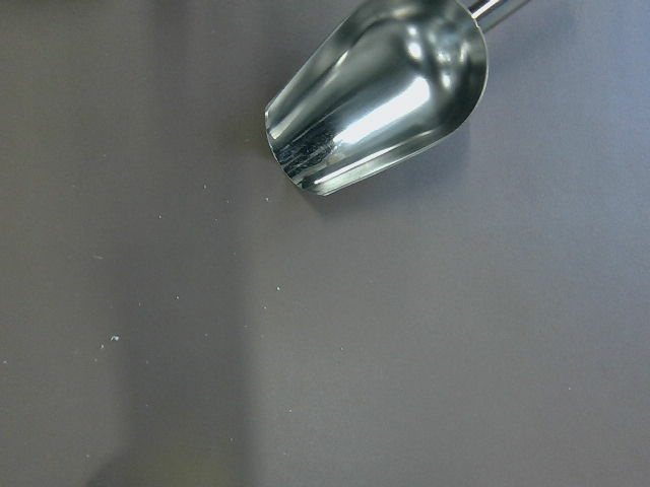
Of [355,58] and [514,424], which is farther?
[514,424]

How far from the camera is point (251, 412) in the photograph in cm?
33.3

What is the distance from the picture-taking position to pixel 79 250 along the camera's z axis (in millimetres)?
328

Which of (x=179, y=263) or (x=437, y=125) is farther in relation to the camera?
(x=179, y=263)

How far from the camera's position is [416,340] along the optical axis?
33.3 cm

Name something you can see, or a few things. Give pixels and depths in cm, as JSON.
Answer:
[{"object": "metal scoop", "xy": [376, 95], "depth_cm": 30.4}]

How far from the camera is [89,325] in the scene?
33.0 cm

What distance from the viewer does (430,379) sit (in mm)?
334

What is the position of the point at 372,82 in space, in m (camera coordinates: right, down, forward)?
(0.030, -0.103, 0.303)

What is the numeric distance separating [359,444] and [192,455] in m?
0.119

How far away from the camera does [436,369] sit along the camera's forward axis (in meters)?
0.334

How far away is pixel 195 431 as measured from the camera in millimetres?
333

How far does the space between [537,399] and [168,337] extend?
266mm

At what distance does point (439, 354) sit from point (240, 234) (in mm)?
164

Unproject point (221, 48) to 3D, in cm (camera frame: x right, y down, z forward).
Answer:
(-7.2, -13.5, 32.6)

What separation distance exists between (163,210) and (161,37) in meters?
0.120

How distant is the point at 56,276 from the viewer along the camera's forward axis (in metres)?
0.328
